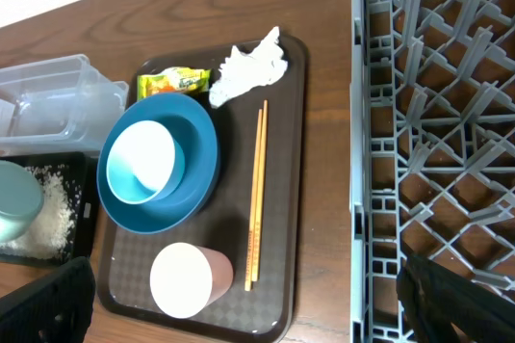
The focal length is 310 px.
Is a leftward sweep from the image centre the one that risks meeting the yellow-green snack wrapper? yes
If the robot shifts sideways to the camera's right, does it go toward or away from the yellow-green snack wrapper? away from
